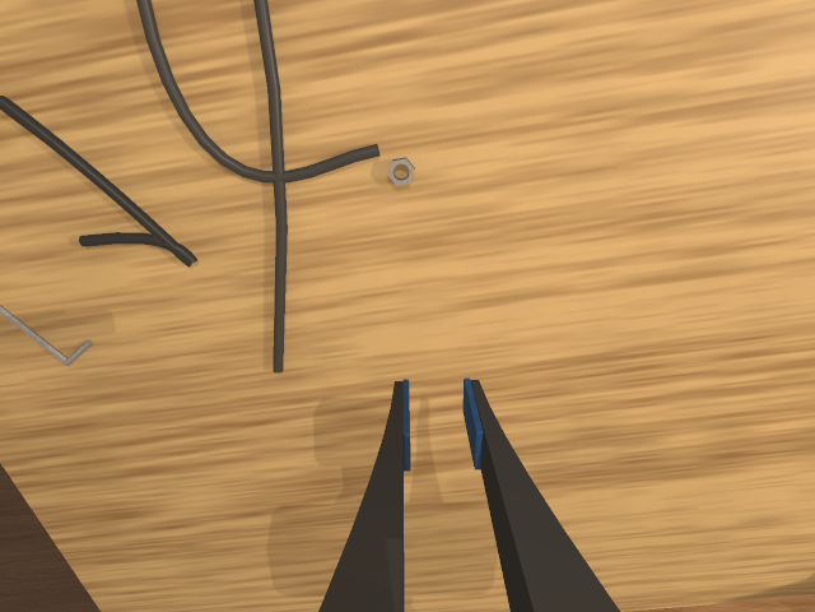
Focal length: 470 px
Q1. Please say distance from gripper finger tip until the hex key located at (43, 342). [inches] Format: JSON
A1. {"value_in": 11.0}

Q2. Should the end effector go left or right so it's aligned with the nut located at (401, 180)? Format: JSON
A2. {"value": "left"}

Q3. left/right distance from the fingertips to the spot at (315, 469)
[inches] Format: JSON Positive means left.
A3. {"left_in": 3.1}

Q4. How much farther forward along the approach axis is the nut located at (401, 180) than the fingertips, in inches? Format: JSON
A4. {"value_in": 4.6}

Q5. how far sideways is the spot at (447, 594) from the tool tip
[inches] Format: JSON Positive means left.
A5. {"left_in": -1.0}

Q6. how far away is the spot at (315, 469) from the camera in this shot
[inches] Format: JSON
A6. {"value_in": 13.7}

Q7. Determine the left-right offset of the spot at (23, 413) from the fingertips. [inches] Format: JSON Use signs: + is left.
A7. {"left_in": 11.0}

